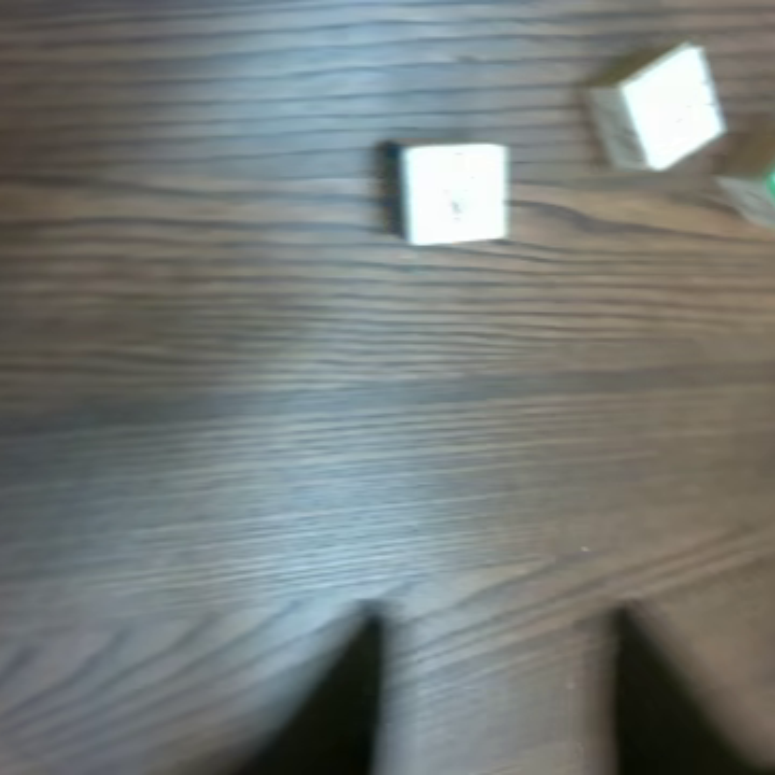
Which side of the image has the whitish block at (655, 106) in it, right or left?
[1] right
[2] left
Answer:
[1] right
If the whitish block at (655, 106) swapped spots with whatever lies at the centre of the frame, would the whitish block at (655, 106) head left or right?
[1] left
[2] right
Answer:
[1] left
